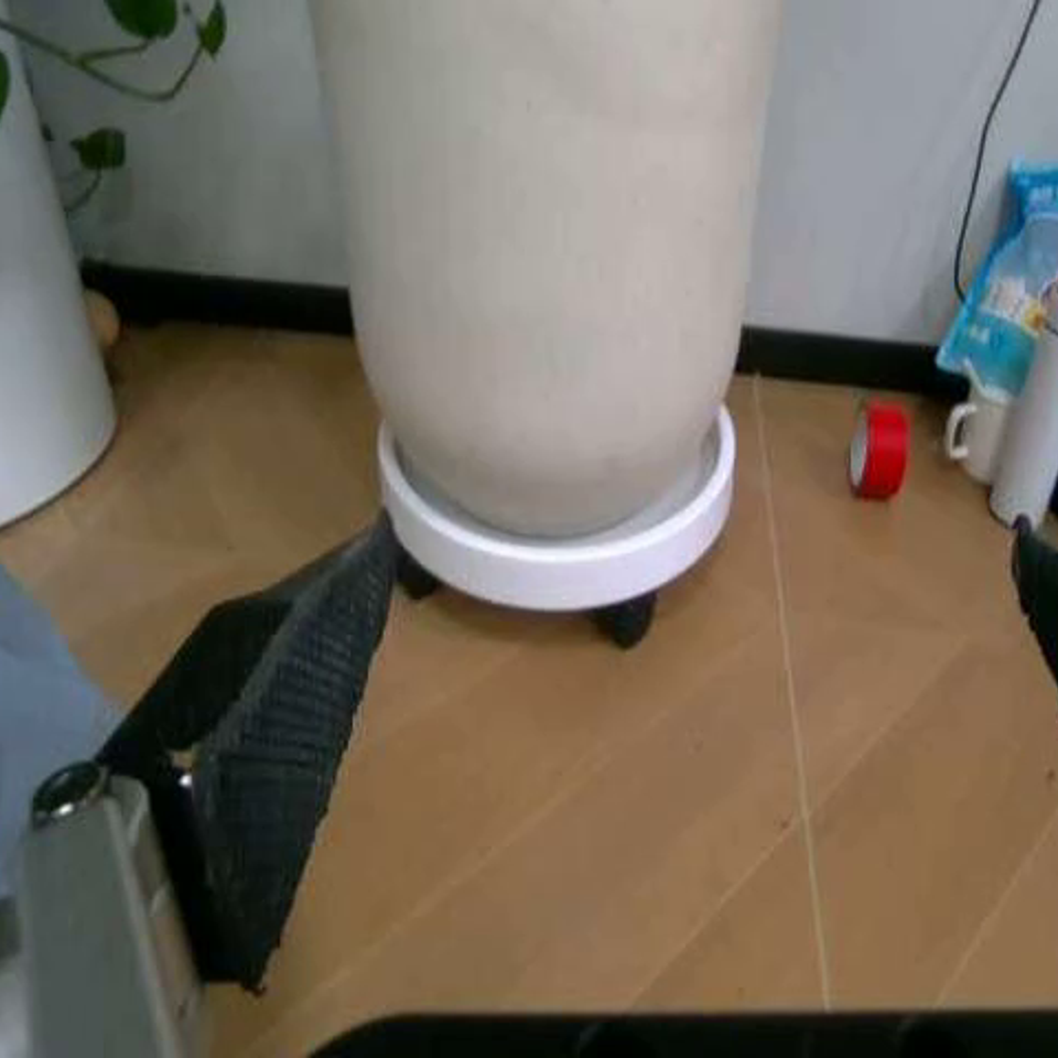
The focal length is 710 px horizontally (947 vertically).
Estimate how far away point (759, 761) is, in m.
0.65
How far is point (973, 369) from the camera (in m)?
0.95
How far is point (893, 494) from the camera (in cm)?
91.8
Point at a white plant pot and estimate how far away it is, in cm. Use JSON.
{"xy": [556, 243], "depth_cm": 52.7}
